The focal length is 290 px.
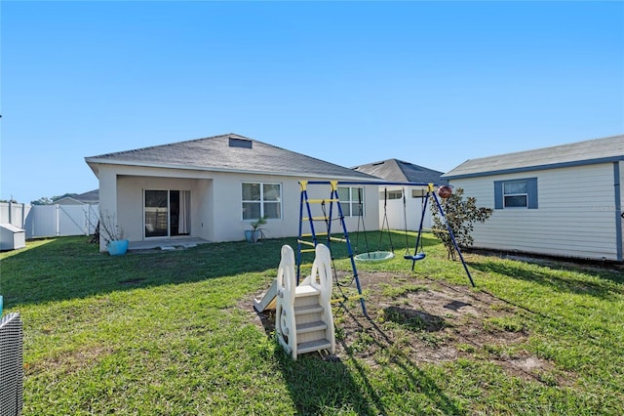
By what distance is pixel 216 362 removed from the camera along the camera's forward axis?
2.81m

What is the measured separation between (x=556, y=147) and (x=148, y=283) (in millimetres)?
11231

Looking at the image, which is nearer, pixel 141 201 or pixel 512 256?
pixel 512 256

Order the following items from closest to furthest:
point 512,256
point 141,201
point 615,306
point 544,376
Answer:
point 544,376, point 615,306, point 512,256, point 141,201

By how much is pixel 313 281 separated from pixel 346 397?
1.37 metres

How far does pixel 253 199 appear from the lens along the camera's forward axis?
11547mm

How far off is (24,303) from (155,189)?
806 centimetres

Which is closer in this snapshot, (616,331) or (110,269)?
(616,331)

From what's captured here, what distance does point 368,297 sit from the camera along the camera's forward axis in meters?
4.76

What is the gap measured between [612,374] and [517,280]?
10.7 ft

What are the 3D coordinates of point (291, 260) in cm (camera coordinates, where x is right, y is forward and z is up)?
(-22, 311, -55)

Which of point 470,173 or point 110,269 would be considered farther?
point 470,173

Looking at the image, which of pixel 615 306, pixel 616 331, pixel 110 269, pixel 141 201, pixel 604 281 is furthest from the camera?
pixel 141 201

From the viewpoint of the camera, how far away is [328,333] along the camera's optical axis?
10.2 feet

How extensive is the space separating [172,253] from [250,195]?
371 cm

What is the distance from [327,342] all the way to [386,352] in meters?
0.63

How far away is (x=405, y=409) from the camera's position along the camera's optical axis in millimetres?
2209

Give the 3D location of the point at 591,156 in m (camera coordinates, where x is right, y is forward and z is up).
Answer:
(6.92, 7.30, 1.27)

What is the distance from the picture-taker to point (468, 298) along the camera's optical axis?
4.72 metres

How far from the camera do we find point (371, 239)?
1173 centimetres

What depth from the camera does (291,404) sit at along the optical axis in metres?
2.26

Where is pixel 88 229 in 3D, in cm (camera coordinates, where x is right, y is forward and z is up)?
(-1179, 1553, -116)

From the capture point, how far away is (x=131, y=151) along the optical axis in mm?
9953
